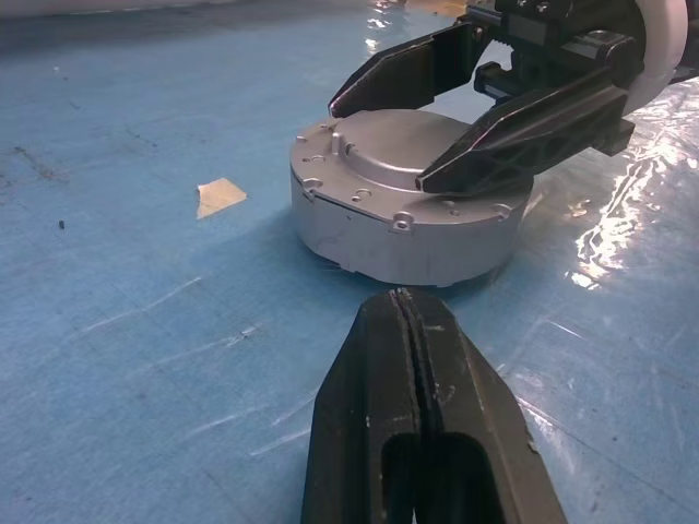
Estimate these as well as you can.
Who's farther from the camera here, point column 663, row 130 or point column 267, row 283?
Point column 663, row 130

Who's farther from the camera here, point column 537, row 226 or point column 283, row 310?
Point column 537, row 226

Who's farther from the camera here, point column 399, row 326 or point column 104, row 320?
Point column 104, row 320

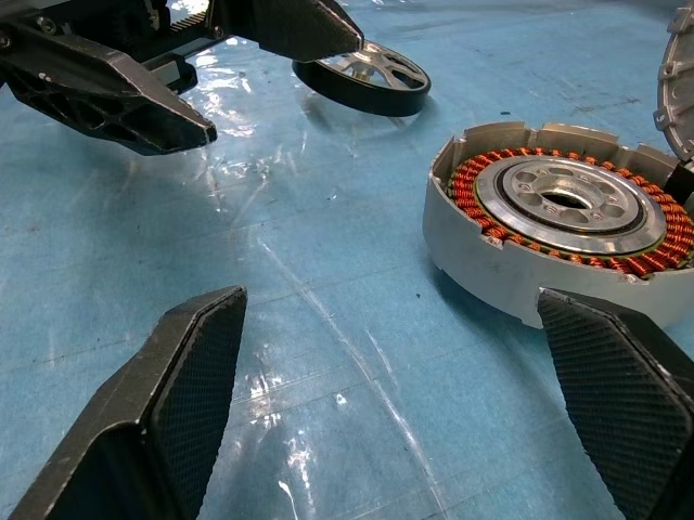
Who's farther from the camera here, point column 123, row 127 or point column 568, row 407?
Point column 123, row 127

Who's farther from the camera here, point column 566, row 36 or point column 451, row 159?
Point column 566, row 36

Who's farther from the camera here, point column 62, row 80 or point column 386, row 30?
Point column 386, row 30

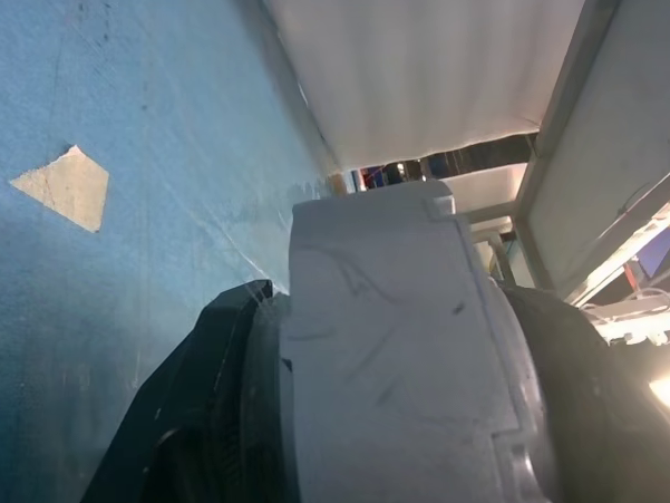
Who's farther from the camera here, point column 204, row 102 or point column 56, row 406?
Point column 204, row 102

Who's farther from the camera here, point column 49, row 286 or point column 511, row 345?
Point column 49, row 286

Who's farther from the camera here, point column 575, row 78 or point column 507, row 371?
Point column 575, row 78

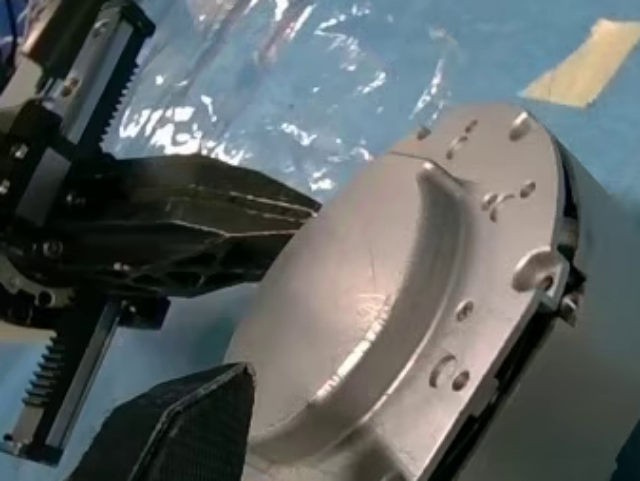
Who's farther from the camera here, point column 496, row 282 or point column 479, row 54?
Point column 479, row 54

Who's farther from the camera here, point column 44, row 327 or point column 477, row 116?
Point column 44, row 327

